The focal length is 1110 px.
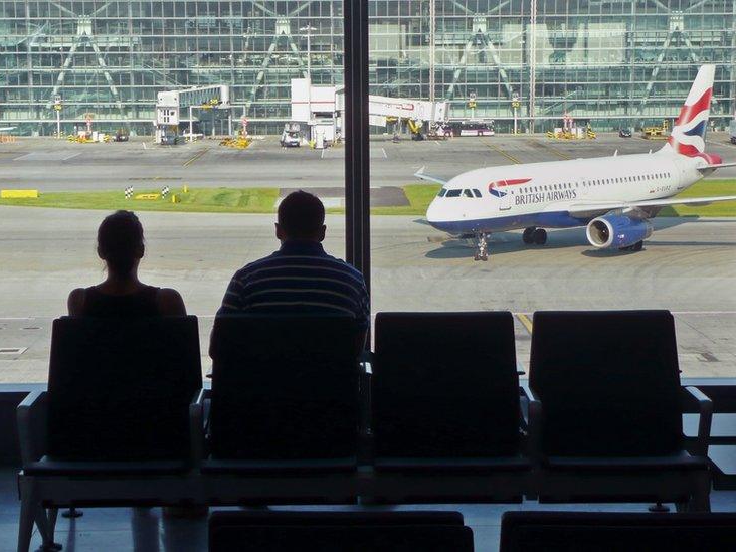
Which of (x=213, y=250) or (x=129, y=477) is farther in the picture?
(x=213, y=250)

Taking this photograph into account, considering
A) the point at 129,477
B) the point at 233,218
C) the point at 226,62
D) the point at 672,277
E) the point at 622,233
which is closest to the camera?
the point at 129,477

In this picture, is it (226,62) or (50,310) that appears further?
(50,310)

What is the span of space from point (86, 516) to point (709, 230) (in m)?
6.46

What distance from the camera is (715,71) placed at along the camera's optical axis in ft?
18.2

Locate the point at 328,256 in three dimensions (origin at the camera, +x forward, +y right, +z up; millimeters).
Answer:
(3738, -134, 64)

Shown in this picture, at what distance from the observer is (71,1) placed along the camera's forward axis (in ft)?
17.6

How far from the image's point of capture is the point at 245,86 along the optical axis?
5561mm

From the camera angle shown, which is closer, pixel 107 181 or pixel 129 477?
pixel 129 477

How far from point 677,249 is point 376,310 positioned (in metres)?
5.26

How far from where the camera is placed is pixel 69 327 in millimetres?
3419

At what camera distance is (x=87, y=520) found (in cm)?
416

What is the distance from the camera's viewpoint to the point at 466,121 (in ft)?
18.9

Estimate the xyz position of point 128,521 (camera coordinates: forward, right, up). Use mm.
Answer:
(4163, -906, -927)

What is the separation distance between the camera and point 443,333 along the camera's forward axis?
3.45m

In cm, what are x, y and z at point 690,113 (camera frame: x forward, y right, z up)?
(574, 166, 84)

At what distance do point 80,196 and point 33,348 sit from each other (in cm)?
142

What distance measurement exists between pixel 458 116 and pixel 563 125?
0.58 meters

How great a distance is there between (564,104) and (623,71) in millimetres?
347

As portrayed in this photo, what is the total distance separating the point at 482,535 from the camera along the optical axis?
4019mm

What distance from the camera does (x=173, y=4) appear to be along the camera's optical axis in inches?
214

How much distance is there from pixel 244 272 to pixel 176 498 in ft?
2.64

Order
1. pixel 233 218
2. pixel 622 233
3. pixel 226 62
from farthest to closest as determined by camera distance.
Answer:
pixel 622 233, pixel 233 218, pixel 226 62
